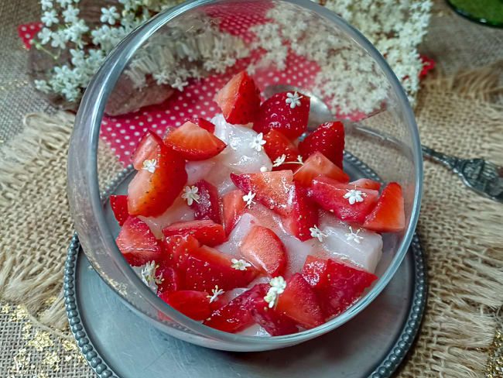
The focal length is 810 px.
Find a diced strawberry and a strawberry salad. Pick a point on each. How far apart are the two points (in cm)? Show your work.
Diced strawberry: pixel (157, 184), depth ≈ 27.3 cm
Strawberry salad: pixel (254, 218), depth ≈ 28.0 cm
Difference across the image ≈ 3.5 cm
Depth difference = 28.0 − 27.3 = 0.7 cm
Distance = √(difference across the image² + depth difference²) = √(3.5² + 0.7²) = 3.6 cm
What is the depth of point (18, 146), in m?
0.342
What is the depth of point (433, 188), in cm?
33.4
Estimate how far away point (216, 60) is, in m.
0.348
